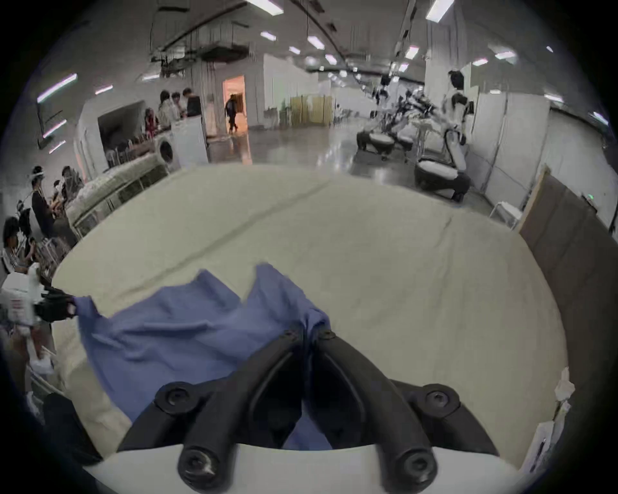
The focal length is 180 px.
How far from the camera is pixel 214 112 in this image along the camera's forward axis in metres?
5.346

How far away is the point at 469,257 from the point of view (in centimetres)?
37.5

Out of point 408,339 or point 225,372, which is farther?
point 408,339

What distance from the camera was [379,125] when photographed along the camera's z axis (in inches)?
110.09

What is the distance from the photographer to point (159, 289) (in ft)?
0.918

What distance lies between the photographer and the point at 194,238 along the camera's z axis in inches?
16.19

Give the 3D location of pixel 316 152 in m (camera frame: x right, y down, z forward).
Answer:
(0.135, -1.732, 3.055)

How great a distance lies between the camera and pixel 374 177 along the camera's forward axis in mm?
2075

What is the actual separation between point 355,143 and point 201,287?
4527mm

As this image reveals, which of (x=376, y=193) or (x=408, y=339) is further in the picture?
(x=376, y=193)

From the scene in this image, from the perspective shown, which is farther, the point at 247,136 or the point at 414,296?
the point at 247,136

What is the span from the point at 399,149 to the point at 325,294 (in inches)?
175.07

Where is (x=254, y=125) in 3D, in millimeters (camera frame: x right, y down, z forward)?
(-2055, -4576, 5691)

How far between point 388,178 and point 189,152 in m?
2.766

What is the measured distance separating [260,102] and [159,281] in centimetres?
715.9

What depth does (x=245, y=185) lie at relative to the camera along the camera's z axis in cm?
65.2

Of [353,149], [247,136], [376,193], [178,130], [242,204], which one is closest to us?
[242,204]

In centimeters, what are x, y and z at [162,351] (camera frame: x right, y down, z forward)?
(-18.5, 13.2, 15.6)

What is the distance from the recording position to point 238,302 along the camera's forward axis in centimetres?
27.9

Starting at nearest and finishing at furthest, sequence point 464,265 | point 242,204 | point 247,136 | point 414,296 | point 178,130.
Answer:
point 414,296 → point 464,265 → point 242,204 → point 178,130 → point 247,136

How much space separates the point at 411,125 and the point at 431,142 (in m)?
0.662

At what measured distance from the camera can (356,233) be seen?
43.4 centimetres

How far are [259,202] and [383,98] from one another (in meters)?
3.287
